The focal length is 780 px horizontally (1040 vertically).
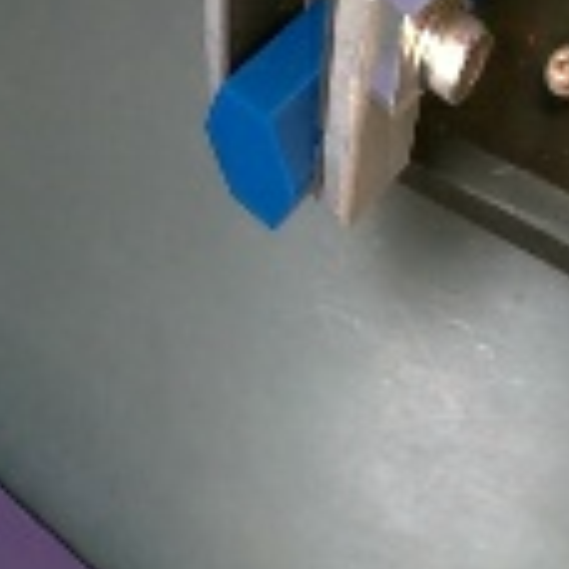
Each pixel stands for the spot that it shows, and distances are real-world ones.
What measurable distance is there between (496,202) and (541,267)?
0.161ft

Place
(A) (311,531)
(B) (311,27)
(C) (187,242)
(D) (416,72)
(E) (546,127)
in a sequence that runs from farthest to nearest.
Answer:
(C) (187,242), (A) (311,531), (E) (546,127), (B) (311,27), (D) (416,72)

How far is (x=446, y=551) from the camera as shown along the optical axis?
20.3 centimetres

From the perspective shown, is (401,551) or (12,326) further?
(12,326)

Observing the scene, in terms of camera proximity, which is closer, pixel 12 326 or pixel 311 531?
pixel 311 531

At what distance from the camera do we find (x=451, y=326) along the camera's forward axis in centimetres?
20.7

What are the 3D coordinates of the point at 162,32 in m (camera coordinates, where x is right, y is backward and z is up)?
(-0.040, -0.251, 0.061)

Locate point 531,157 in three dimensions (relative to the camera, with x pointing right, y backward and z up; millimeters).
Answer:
(61, -196, 24)

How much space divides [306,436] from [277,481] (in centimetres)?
1.3

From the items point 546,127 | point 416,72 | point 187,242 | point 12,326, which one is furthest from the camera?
point 12,326

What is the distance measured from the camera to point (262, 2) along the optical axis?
0.149 metres

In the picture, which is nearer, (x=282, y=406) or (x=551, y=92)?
(x=551, y=92)

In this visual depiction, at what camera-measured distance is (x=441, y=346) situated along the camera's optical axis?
20.8 cm

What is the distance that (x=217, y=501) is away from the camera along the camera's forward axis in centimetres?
22.9

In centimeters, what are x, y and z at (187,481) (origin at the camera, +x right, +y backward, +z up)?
(-2.9, -23.3, -4.4)

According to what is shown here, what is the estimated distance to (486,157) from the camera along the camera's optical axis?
6.24 inches

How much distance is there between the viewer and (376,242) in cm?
21.7

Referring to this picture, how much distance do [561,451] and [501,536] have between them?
0.071ft

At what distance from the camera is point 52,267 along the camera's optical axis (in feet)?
0.852

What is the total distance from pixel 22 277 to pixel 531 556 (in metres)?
0.174

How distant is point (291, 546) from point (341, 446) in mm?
26

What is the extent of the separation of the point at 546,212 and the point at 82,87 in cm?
16.6

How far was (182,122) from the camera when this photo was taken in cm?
24.5
